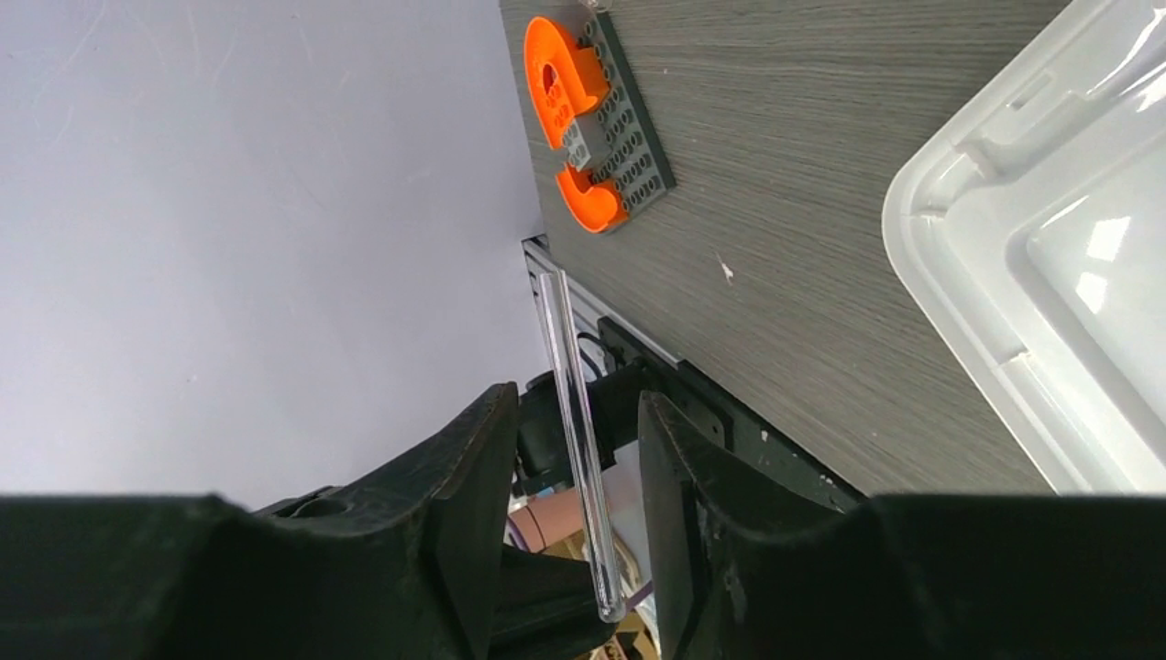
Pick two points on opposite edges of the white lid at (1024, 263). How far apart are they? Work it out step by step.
Real size: about 13.6 cm
Opposite edges: (1024, 51), (1024, 447)
Size in the image = 447 - 51 = 396 px
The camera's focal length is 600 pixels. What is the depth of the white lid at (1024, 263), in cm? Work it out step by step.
Depth = focal length * real size / size in the image = 600 * 13.6 / 396 = 20.6 cm
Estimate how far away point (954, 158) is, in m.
0.208
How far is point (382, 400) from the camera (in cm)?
75.6
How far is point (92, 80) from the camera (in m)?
0.499
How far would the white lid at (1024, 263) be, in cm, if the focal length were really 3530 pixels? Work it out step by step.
Depth = focal length * real size / size in the image = 3530 * 13.6 / 396 = 121.2 cm
